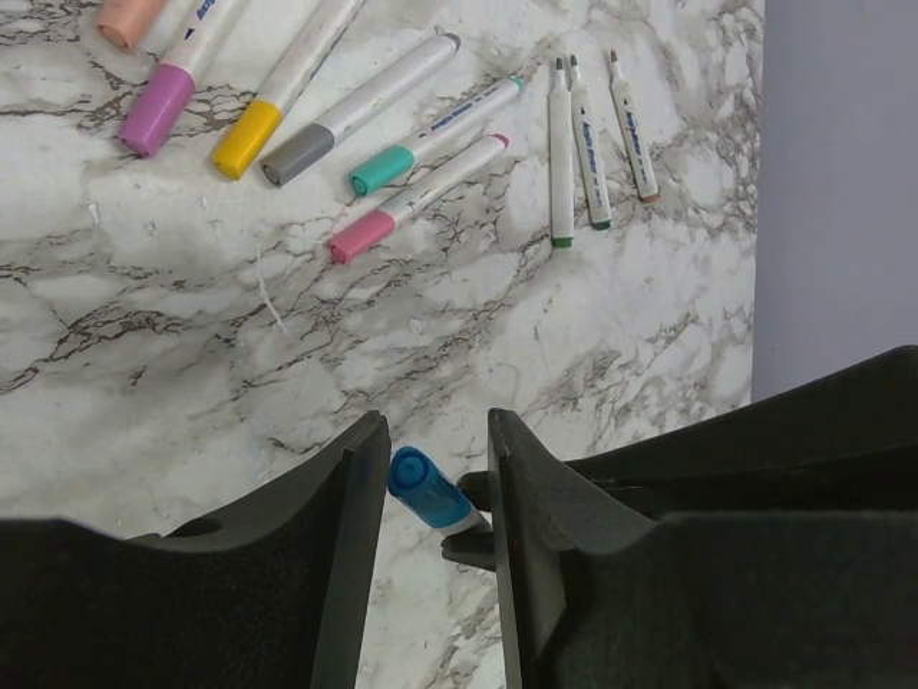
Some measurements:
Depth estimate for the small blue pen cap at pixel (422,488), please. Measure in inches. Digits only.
5.6
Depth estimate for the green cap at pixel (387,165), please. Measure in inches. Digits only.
10.0
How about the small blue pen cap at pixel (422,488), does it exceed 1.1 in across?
no
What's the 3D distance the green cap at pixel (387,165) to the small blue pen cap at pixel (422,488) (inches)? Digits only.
6.5
